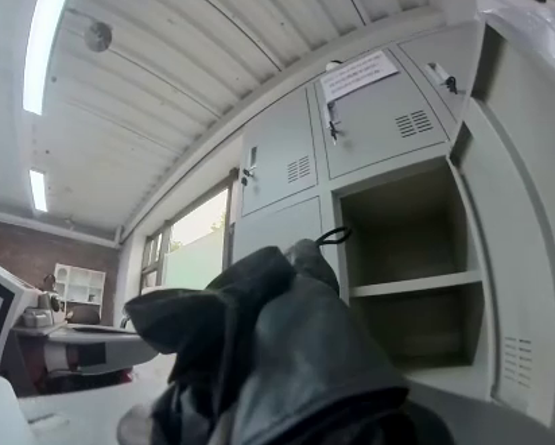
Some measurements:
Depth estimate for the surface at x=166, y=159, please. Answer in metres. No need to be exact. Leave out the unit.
2.4
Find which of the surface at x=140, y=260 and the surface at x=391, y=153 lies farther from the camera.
surface at x=140, y=260
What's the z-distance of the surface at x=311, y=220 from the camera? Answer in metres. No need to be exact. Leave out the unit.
0.5
